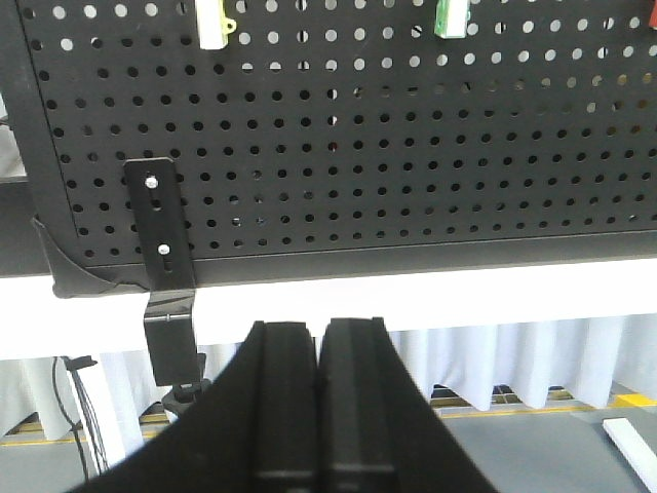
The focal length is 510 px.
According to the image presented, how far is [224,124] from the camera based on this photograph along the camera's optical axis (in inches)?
11.84

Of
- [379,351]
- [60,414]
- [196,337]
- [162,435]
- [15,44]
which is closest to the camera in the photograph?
[162,435]

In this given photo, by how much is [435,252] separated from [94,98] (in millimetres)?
234

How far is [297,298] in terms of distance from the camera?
0.345 metres

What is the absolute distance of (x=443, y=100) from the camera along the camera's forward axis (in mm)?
302

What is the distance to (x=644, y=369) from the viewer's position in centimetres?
134.8

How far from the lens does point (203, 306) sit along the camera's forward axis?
13.36 inches

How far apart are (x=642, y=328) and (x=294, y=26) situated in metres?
1.390

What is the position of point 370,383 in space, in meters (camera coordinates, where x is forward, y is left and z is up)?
(0.088, -0.009, -0.027)

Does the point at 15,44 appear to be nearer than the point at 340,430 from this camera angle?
No

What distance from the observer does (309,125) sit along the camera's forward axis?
0.303 metres

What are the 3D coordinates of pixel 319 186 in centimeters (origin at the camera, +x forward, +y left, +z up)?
(32.1, -0.2, 2.4)

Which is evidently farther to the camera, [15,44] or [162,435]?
[15,44]

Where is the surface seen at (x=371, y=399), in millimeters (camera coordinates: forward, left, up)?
(83, -9, -29)

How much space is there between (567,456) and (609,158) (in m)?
1.141

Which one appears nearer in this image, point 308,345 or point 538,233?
point 308,345

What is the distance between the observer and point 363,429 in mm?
76

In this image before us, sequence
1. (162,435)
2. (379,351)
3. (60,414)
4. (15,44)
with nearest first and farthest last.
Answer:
(162,435), (379,351), (15,44), (60,414)

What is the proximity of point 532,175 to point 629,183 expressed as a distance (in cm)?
6.8

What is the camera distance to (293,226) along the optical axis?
0.332 meters

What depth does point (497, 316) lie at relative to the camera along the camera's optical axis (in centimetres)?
34.4

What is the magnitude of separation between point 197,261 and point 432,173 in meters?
0.165

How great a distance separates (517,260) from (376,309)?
0.350ft
